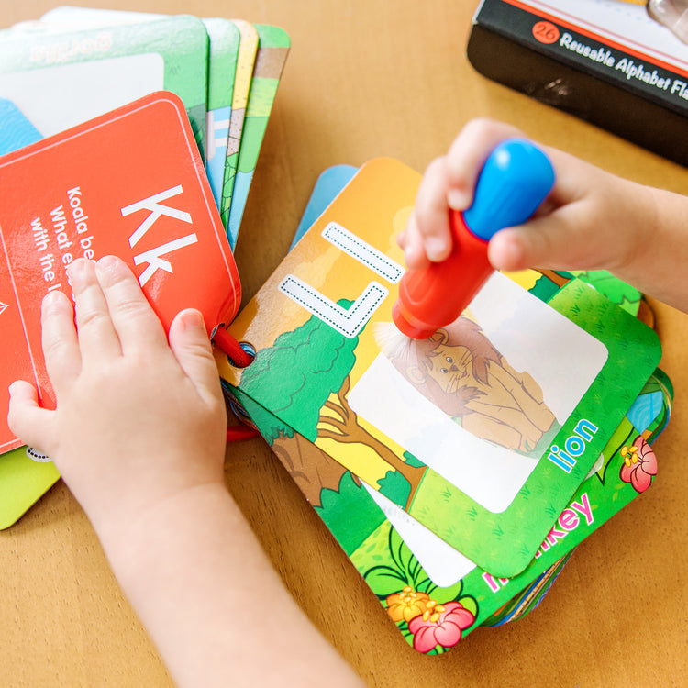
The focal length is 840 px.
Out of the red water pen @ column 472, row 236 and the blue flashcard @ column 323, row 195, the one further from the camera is the blue flashcard.
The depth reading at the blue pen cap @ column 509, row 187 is 27.4 centimeters.
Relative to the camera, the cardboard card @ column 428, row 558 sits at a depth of 34.9 centimeters.
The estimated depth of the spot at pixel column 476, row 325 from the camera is 37.8 centimeters.
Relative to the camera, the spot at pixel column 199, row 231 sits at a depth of 36.7 centimeters.
